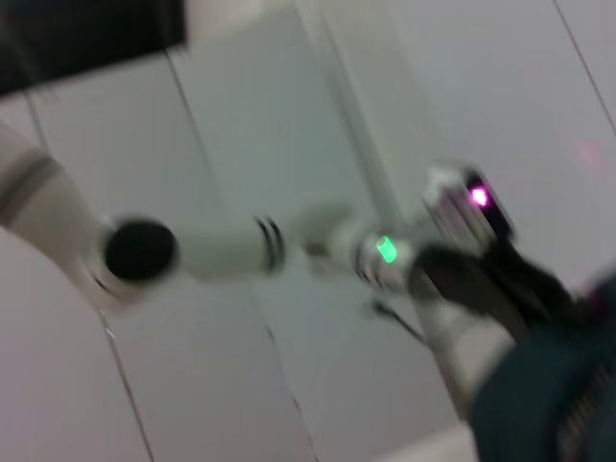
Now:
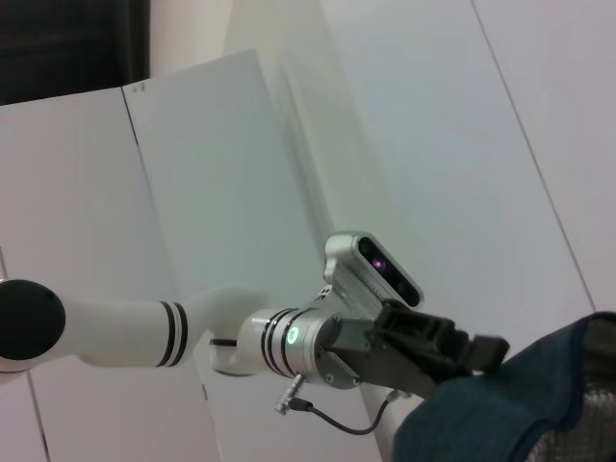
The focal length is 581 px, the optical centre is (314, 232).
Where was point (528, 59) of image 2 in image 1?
out of view
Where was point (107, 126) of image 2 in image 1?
[158, 95]
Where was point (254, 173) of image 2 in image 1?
[303, 130]
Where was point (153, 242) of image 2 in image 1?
[211, 204]
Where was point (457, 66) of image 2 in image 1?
out of view
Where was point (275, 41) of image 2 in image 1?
out of view
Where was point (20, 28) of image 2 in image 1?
[59, 4]
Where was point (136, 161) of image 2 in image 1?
[188, 127]
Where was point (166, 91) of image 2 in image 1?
[211, 55]
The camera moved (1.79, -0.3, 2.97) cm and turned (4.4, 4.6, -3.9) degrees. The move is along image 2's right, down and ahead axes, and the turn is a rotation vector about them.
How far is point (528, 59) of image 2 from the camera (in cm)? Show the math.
Same point in image 1: out of view, so can't triangulate
Estimated depth ≈ 65.2 cm
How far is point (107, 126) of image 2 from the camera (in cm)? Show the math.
Same point in image 1: (158, 95)
Lens distortion: small
Corrected for the turn = (158, 95) rotated by (-4.4, -4.6, 3.9) degrees = (118, 127)
Parallax in x = 118 - 107 = 11 px
Pixels from centre = 118 - 314 = -196 px
Depth = (focal length * move right - pixels from centre * move ahead) / parallax = (581 * 1.79 - (-196) * 2.97) / 11 = (1039.99 - (-582.12)) / 11 = 1622.11 / 11 = 147.5 cm
